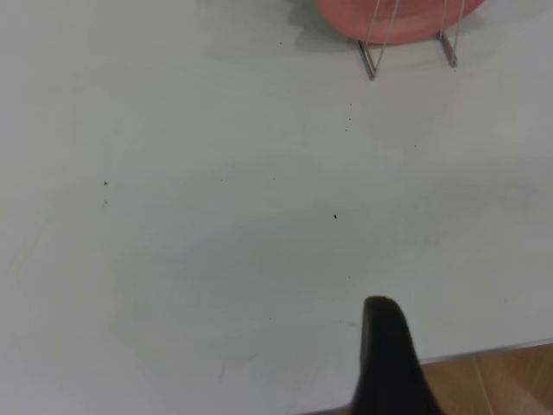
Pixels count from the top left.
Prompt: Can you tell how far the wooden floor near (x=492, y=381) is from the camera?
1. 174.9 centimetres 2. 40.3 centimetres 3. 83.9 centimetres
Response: 2. 40.3 centimetres

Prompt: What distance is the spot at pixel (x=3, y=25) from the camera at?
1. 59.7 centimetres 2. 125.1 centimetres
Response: 1. 59.7 centimetres

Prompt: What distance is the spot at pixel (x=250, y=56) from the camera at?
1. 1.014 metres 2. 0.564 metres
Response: 2. 0.564 metres

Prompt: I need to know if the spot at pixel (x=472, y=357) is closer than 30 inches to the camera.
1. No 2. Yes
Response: 2. Yes

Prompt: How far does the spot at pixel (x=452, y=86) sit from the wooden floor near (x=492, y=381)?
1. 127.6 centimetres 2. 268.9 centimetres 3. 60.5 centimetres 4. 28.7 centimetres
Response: 4. 28.7 centimetres

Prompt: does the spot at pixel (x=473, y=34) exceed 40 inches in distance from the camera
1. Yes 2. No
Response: 2. No

